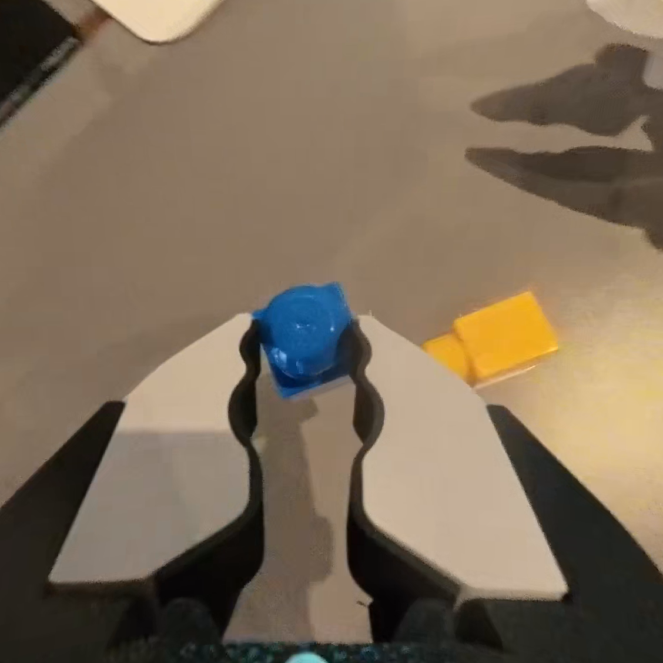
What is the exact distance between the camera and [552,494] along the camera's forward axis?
77mm

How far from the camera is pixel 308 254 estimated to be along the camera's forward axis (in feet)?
0.953

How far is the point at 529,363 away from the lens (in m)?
0.232

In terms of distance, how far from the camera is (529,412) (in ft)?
0.819

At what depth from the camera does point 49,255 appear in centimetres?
31.5

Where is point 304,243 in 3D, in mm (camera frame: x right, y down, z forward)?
(-18, -52, 292)

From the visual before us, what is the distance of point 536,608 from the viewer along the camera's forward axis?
61 mm

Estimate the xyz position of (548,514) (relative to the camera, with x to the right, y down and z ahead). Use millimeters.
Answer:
(33, 28, 74)

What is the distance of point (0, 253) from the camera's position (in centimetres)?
32.1

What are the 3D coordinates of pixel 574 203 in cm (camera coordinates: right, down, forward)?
(13.3, -7.0, 27.7)

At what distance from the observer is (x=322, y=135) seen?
311 mm

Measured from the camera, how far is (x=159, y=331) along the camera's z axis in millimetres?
290
